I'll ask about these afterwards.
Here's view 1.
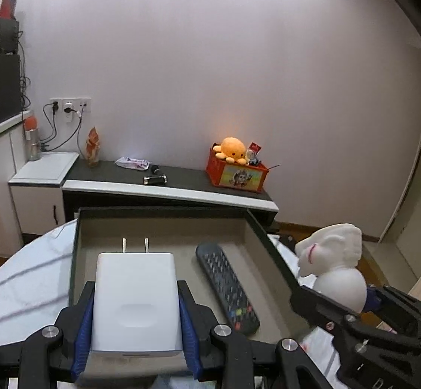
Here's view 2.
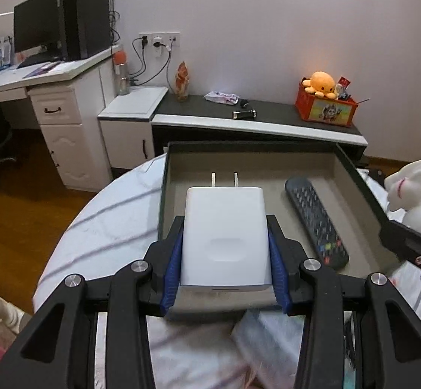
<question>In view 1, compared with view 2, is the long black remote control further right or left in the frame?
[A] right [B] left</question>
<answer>B</answer>
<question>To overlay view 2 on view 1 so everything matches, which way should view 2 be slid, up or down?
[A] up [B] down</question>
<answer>B</answer>
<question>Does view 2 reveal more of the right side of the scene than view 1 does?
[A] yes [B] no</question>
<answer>B</answer>
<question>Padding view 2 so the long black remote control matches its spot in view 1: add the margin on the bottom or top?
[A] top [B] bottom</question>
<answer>A</answer>
